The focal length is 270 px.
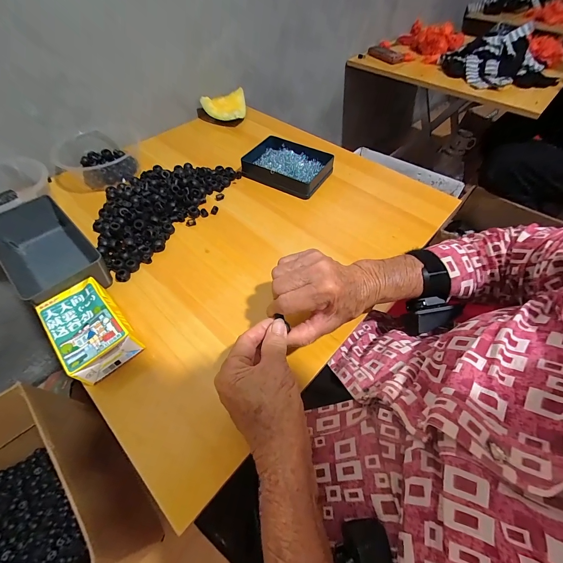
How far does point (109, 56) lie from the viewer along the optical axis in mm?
471

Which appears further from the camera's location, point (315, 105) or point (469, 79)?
point (315, 105)

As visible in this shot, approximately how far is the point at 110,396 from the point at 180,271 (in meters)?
0.171

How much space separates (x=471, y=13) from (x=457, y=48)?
0.891 meters

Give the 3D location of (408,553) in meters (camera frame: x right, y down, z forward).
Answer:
(0.081, 0.174, 0.172)

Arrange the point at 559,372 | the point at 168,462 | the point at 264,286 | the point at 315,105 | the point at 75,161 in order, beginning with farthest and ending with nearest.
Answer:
the point at 315,105 > the point at 75,161 > the point at 264,286 > the point at 168,462 > the point at 559,372

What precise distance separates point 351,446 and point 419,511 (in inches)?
2.78

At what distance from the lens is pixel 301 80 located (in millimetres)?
942

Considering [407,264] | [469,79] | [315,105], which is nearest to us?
[407,264]

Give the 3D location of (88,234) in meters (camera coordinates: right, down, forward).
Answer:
(-0.308, -0.074, 0.430)

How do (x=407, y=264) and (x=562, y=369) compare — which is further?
(x=407, y=264)

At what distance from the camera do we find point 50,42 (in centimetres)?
41.3

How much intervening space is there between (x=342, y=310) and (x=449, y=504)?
0.512ft

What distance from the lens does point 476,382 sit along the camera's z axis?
19.3 centimetres

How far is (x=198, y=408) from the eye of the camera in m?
0.278

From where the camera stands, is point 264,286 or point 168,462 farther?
point 264,286

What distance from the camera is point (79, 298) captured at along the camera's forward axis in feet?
1.022

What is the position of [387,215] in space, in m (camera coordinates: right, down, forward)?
(0.181, -0.112, 0.457)

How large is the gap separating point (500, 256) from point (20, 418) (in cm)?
89.3

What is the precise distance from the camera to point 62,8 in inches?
15.82

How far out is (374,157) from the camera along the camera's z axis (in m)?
1.014

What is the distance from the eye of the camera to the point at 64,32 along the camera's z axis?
0.418 meters

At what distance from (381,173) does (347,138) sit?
1179mm
